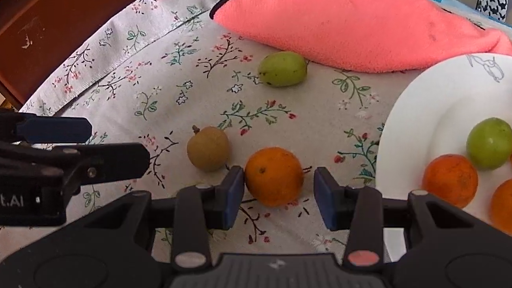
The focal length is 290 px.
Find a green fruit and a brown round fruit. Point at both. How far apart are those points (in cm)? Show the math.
Green fruit: pixel (282, 68), depth ≈ 21.1 cm
Brown round fruit: pixel (207, 152), depth ≈ 17.8 cm
Difference in the image plane ≈ 7.3 cm
Depth difference = 21.1 - 17.8 = 3.3 cm
Total distance = √(difference in the image plane² + depth difference²) = √(7.3² + 3.3²) = 8.0 cm
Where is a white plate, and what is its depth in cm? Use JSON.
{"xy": [418, 115], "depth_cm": 17.1}
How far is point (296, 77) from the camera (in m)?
0.213
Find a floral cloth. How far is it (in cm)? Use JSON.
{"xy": [162, 60], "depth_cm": 28.0}
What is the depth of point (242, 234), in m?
0.158
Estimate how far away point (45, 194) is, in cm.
7.5
